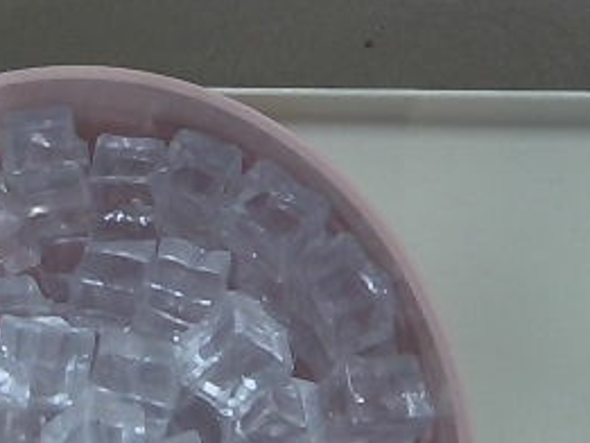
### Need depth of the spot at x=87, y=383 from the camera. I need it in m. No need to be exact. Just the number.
0.29

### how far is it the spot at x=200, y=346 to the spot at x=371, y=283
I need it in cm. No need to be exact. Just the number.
5

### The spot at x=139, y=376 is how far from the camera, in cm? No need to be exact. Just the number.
29

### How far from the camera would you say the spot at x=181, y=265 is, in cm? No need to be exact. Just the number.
30

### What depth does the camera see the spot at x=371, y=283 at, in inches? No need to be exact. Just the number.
11

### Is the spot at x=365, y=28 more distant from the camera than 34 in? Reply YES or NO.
NO

